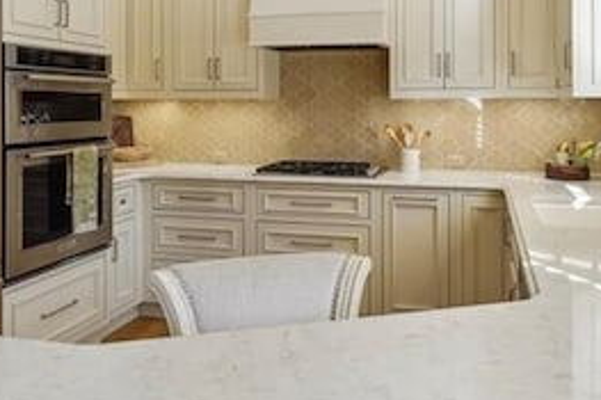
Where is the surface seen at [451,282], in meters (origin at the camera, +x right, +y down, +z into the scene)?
(0.80, 0.41, 3.15)

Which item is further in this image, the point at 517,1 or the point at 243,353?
the point at 517,1

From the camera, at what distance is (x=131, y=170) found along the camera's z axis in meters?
3.68

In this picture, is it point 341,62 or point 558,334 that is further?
point 341,62

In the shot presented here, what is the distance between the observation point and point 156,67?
3.77 metres

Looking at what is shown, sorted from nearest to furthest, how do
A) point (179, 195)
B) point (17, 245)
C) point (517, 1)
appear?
1. point (17, 245)
2. point (517, 1)
3. point (179, 195)

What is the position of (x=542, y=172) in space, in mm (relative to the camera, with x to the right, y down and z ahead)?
(1443, -180, 3402)

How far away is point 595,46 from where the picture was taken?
2.49 m

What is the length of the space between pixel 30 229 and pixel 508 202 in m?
2.07

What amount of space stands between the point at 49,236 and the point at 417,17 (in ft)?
7.26

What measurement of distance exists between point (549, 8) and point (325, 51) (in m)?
1.39

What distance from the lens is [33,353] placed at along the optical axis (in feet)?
3.32

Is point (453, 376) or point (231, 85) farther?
point (231, 85)

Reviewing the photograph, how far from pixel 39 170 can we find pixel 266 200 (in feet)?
4.04

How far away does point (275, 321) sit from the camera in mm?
1429

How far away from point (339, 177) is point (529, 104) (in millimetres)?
1242

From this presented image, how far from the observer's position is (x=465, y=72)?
3.19m

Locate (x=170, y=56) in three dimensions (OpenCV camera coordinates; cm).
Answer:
(-84, -96, 373)

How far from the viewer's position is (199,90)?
3709 mm

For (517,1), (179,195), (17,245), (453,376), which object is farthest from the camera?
(179,195)

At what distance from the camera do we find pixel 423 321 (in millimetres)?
1116

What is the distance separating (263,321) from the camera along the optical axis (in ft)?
4.65

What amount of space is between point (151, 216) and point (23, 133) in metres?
1.24
